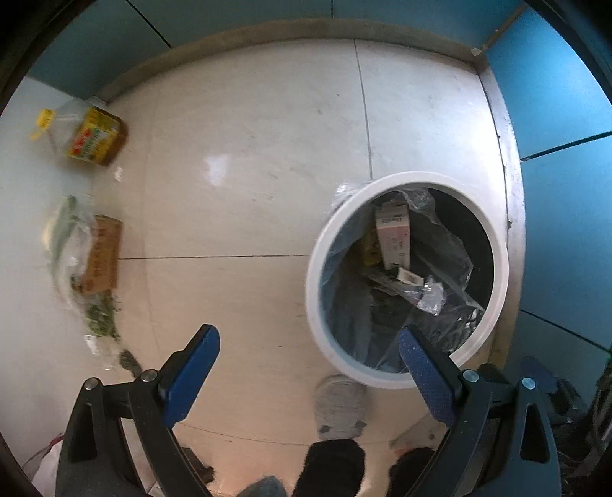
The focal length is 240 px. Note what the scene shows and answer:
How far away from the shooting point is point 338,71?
0.729 feet

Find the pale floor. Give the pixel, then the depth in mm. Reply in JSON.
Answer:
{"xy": [244, 214], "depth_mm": 255}

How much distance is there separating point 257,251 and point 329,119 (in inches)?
6.91

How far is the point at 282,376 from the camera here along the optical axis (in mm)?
276

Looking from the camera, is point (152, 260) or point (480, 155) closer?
point (480, 155)

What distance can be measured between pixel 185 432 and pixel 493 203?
61.6 centimetres

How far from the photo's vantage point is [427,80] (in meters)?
0.209

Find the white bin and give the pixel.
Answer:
(406, 377)

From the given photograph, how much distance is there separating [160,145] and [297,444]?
0.499 meters

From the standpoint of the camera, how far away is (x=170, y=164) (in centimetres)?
25.4

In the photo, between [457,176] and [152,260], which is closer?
[457,176]

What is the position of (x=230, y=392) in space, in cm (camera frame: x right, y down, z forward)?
(-11.0, 19.2, 28.5)

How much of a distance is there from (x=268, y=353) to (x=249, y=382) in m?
0.058

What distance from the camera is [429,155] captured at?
0.736 ft

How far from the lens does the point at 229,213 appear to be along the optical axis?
0.838ft

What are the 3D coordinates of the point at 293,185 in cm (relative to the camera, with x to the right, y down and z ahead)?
(-1.5, -8.0, 24.7)

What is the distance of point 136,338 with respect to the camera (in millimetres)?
289

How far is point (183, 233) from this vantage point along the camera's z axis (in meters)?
0.262
